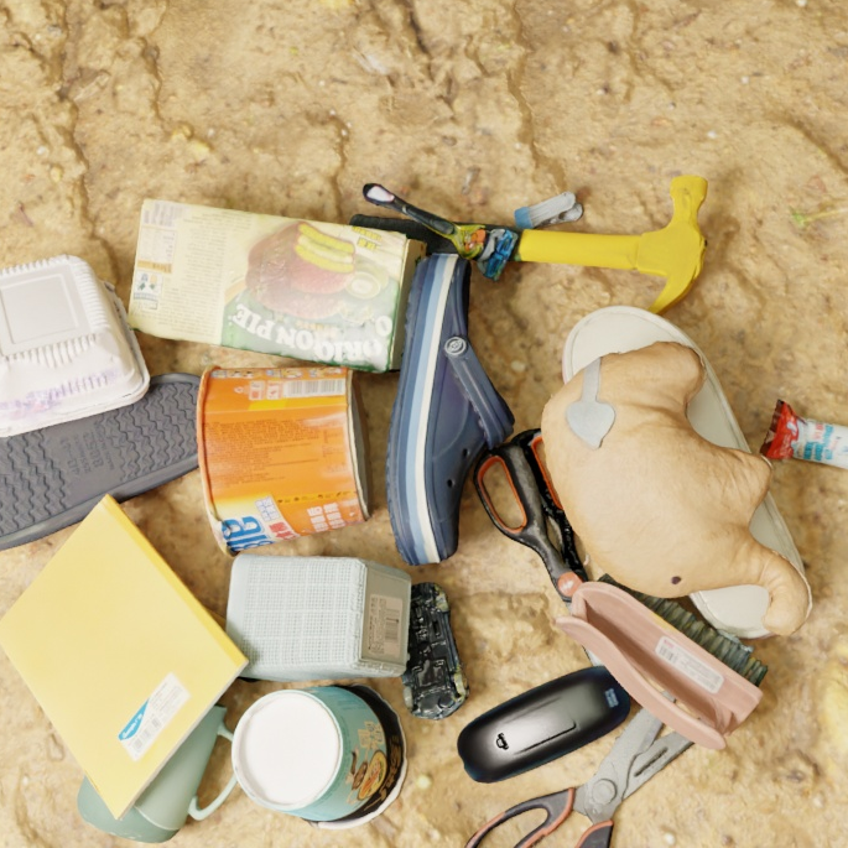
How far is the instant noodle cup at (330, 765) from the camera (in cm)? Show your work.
Edge pixels: (232, 756), (405, 756)
Real size across the view: about 12.4 cm
Apparent size = 405 - 232 = 173 px
Focal length: about 1140 px
Distance from the camera = focal length * real size / apparent size = 1140 * 12.4 / 173 = 81.7 cm
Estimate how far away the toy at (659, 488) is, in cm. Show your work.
Edge pixels: (637, 349), (776, 635)
Real size across the view: about 22.0 cm
Apparent size = sqrt((776 - 637)^2 + (635 - 349)^2) = 318 px
Distance from the camera = focal length * real size / apparent size = 1140 * 22.0 / 318 = 78.9 cm
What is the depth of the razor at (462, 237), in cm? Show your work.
Edge pixels: (363, 194), (517, 247)
Real size across the view: about 13.4 cm
Apparent size = sqrt((517 - 363)^2 + (247 - 194)^2) = 163 px
Distance from the camera = focal length * real size / apparent size = 1140 * 13.4 / 163 = 93.7 cm
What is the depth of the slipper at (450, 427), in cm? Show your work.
Edge pixels: (460, 256), (416, 565)
Real size across the view: about 24.3 cm
Apparent size = sqrt((460 - 416)^2 + (565 - 256)^2) = 312 px
Distance from the camera = focal length * real size / apparent size = 1140 * 24.3 / 312 = 88.8 cm
